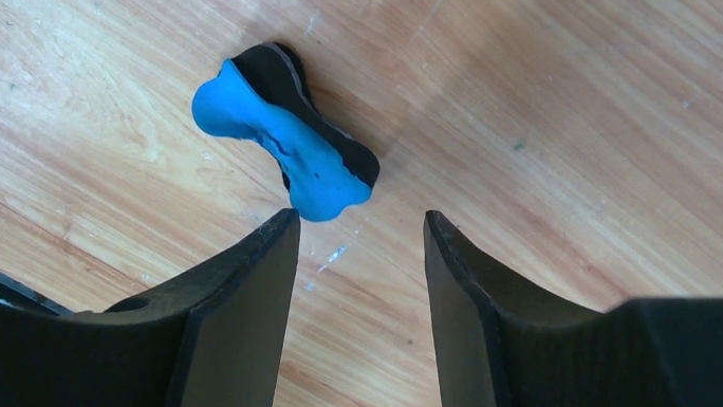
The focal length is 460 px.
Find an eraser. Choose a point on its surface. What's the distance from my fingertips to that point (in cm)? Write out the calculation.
Where the fingertips would meet: pixel (361, 220), depth ≈ 14.9 cm
Eraser: pixel (285, 135), depth ≈ 16.2 cm
Ahead = object depth - fingertip depth = 16.2 - 14.9 = 1.3 cm
Right of the fingertips ≈ -2.7 cm
Down from the fingertips ≈ -2.8 cm
Total distance = √(ahead² + right² + down²) = √(1.3² + (-2.7)² + (-2.8)²) = 4.1 cm
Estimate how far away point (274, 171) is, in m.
0.21
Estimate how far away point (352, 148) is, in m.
0.17
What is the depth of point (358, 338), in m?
0.26
